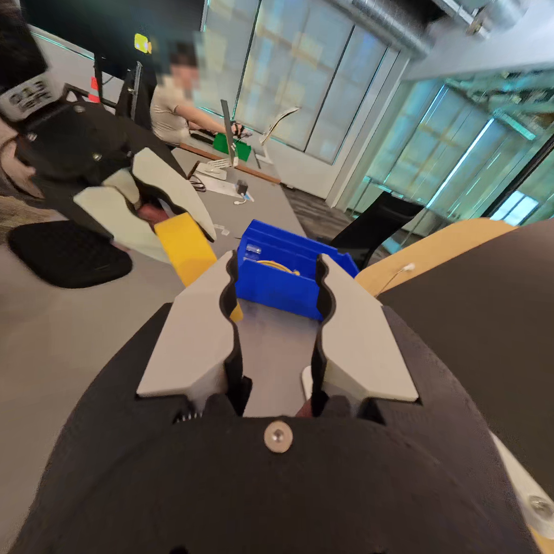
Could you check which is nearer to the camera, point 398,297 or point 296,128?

Point 398,297, by the look of it.

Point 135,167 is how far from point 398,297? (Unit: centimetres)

~31.7 centimeters

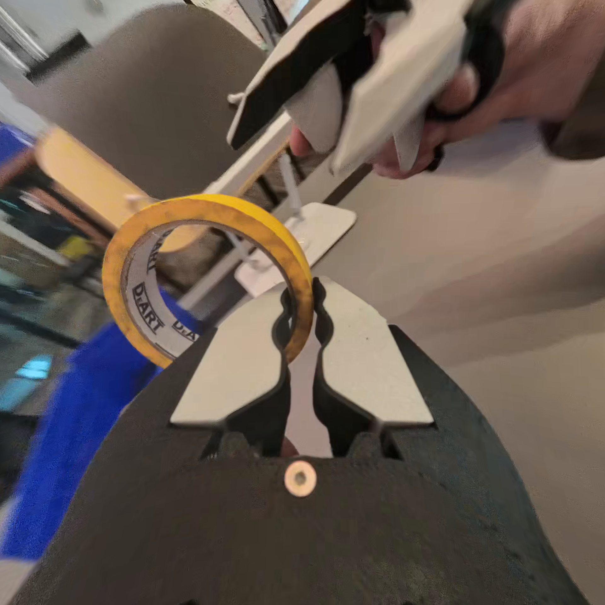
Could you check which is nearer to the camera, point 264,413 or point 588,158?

Point 264,413, by the look of it.

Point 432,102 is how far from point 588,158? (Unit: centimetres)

~15.7 centimeters

